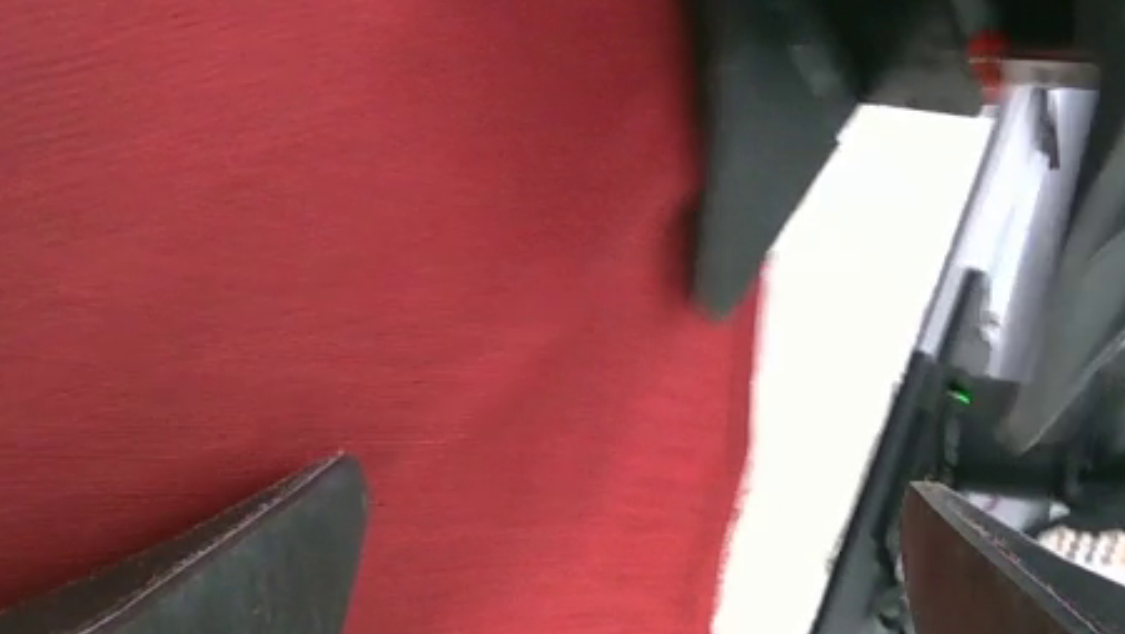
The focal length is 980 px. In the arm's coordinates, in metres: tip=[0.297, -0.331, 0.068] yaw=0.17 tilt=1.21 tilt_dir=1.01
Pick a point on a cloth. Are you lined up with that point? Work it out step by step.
Cloth: at (276, 139)
Spot straight below the gripper: (386, 474)
Gap right in the picture: about -0.021 m
Gap up in the picture: about 0.056 m
Picture right, in the arm's axes = (cos(yaw), sin(yaw)) = (cos(0.17), sin(0.17)) = (0.986, 0.169)
Picture up, in the arm's axes = (-sin(yaw), cos(yaw)) = (-0.169, 0.986)
Move = gap right * picture right + gap up * picture up = -0.021 * (0.986, 0.169) + 0.056 * (-0.169, 0.986) = (-0.030, 0.052) m
Goal = tip + move = (0.297, -0.331) + (-0.030, 0.052) = (0.267, -0.279) m
Length of the move = sqrt((-0.030)^2 + 0.052^2) = 0.060 m
Lined up (within 0.02 m)? 0.060 >= 0.02, so no
